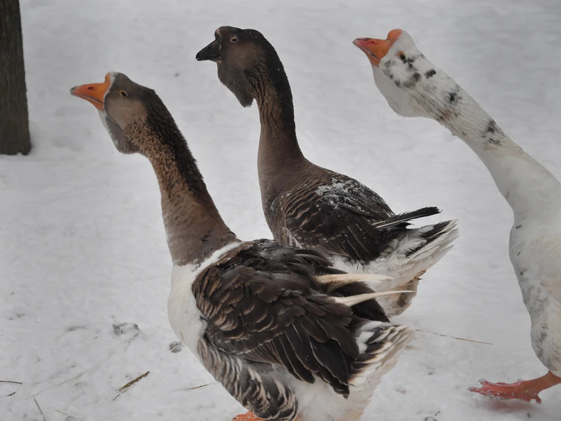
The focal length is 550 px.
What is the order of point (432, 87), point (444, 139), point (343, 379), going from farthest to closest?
point (444, 139), point (432, 87), point (343, 379)

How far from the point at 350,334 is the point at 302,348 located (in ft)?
0.66

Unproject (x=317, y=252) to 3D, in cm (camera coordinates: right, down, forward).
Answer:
(17, 20, 260)

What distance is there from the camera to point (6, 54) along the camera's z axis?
4843 millimetres

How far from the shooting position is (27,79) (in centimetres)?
612

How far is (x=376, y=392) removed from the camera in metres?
3.10

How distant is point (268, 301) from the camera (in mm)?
2294

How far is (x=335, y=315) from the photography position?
2235mm

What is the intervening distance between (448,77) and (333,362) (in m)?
1.85

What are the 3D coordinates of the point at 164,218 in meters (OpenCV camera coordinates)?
(-0.62, 0.04, 2.95)

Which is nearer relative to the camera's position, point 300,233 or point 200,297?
point 200,297

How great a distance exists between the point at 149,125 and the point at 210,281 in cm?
95

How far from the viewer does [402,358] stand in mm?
3402

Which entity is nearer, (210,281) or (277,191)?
(210,281)

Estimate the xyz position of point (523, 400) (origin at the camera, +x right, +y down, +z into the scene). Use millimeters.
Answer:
(1311, 1029, 2977)

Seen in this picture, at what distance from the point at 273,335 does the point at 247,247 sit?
508mm

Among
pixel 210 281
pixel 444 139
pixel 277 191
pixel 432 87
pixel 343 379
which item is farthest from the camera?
pixel 444 139

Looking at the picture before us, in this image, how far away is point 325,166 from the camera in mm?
5334

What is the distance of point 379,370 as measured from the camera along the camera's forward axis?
2257 millimetres

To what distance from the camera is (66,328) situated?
11.2ft

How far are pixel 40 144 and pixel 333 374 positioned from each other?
4312mm

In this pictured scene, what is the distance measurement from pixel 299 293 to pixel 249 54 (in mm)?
2260

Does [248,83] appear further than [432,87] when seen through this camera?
Yes
